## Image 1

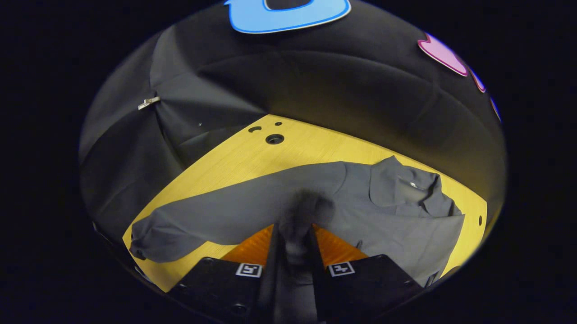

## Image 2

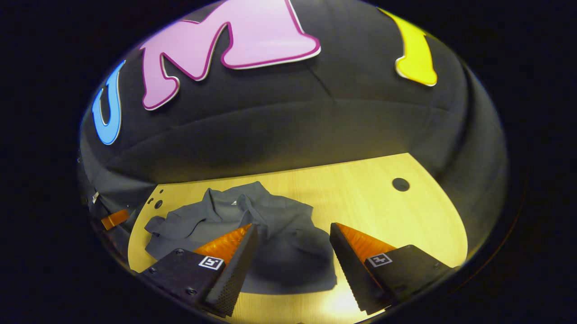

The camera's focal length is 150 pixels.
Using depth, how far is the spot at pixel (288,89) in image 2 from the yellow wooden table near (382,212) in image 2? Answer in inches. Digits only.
14

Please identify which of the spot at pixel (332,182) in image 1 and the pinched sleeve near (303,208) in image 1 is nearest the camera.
pinched sleeve near (303,208) in image 1

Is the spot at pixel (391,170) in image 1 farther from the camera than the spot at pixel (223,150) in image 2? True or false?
False.

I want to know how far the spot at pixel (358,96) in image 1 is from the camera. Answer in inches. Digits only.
11

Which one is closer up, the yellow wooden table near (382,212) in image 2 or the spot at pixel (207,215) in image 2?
yellow wooden table near (382,212) in image 2

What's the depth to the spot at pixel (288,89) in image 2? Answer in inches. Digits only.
9

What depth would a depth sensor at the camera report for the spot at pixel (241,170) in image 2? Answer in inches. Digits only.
16

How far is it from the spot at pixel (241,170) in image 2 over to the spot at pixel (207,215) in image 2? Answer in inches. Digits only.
7

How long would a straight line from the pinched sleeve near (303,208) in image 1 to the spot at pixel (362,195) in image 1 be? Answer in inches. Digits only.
5

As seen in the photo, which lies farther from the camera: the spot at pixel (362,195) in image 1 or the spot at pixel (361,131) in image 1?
spot at pixel (361,131) in image 1

